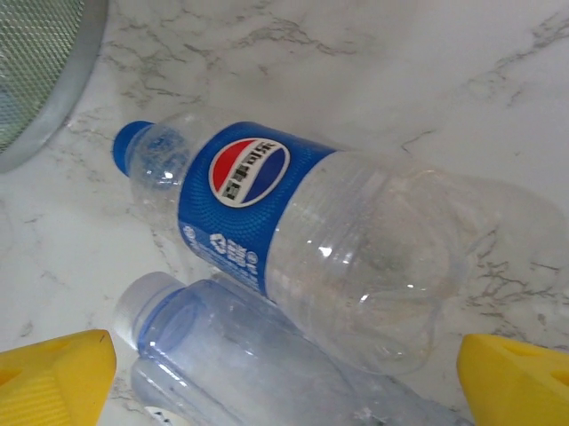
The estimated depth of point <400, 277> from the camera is 82 millimeters.
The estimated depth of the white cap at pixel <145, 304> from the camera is 133 millimeters.
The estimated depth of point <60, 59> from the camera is 211 millimeters.
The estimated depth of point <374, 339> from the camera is 85 millimeters.
